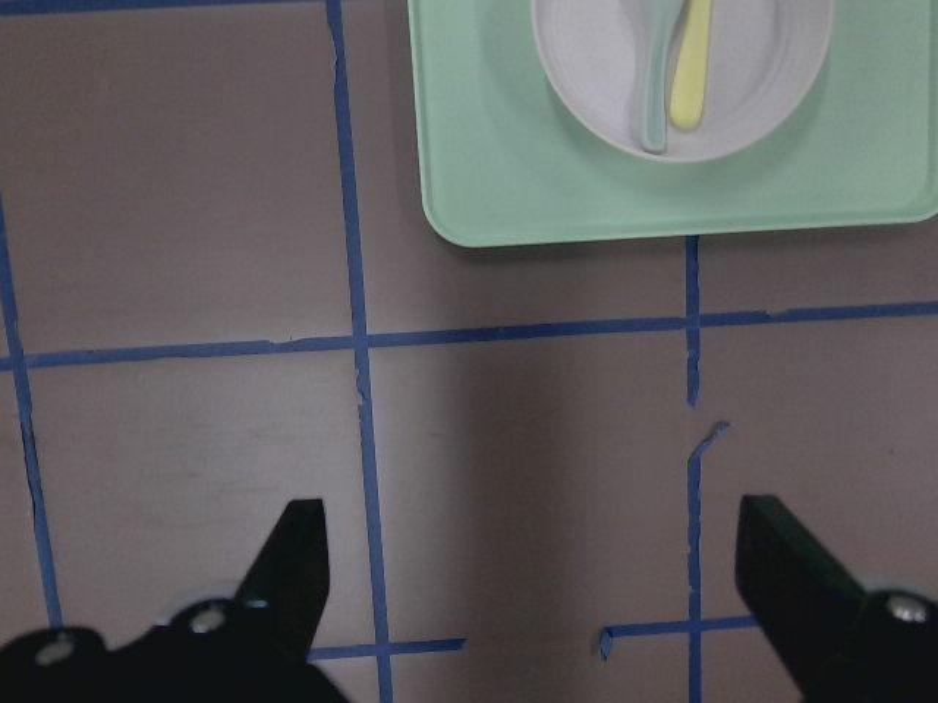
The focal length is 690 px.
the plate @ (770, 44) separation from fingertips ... 44.8 centimetres.
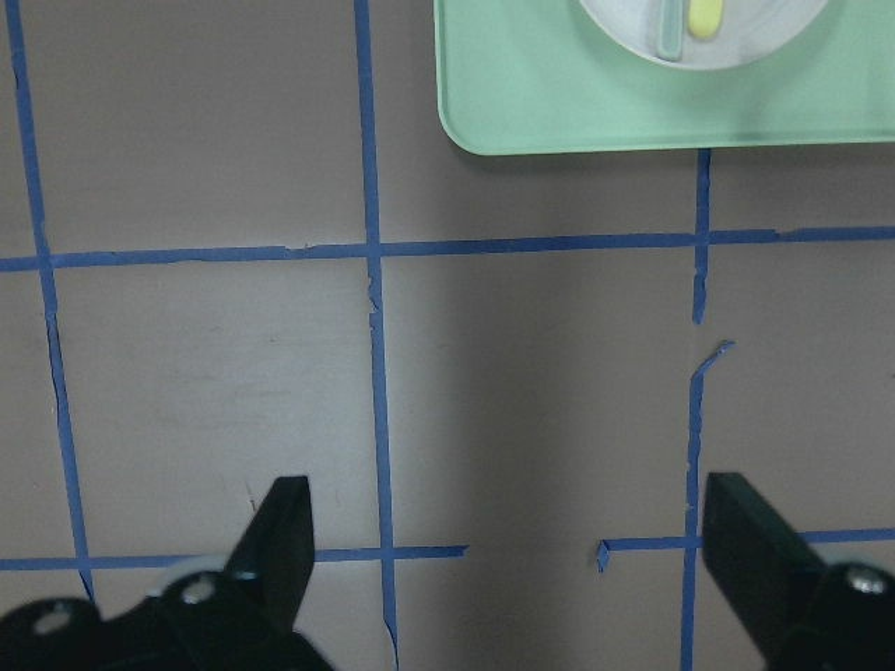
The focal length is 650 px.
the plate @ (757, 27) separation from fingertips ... 43.6 centimetres.
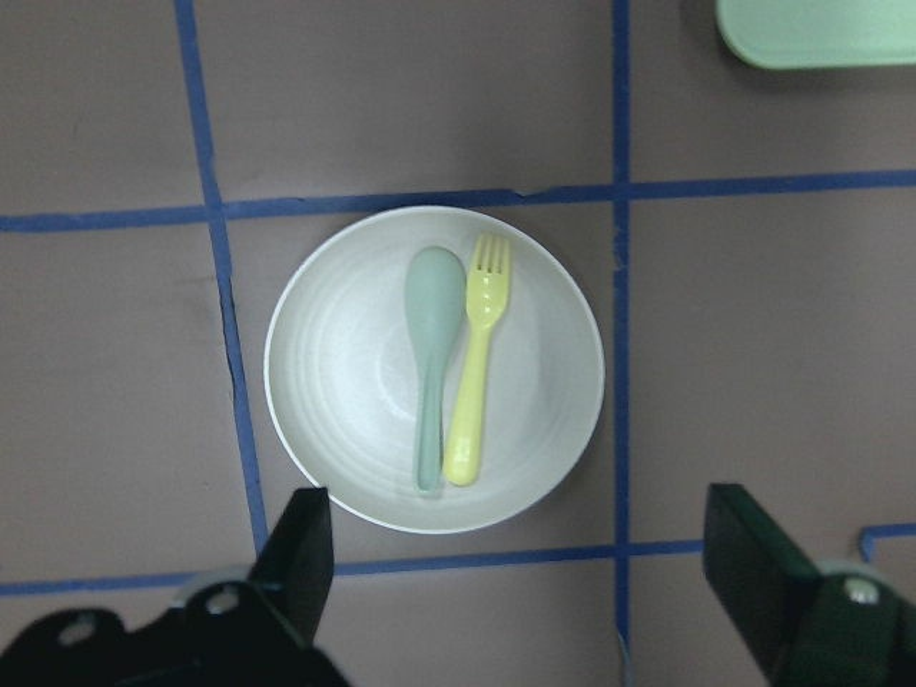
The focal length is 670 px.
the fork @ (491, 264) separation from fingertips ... 25.4 centimetres.
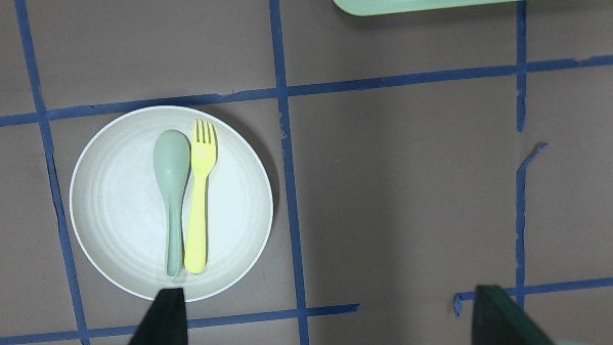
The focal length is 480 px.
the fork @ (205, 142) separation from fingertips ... 34.8 centimetres.
